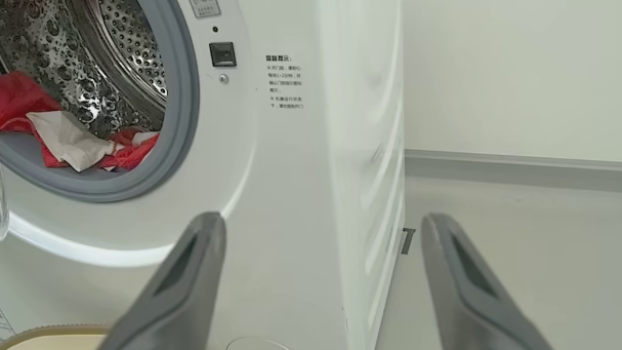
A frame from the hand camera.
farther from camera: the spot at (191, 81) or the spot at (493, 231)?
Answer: spot at (493, 231)
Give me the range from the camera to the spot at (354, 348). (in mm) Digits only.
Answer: 526
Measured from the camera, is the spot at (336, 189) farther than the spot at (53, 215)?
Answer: no
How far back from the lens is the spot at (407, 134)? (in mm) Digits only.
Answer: 998
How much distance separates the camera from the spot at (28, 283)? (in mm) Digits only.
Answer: 610
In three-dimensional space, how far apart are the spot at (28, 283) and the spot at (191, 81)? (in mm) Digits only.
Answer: 374
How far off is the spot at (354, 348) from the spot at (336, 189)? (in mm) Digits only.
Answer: 200
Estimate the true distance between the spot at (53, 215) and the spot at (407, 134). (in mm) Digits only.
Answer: 660
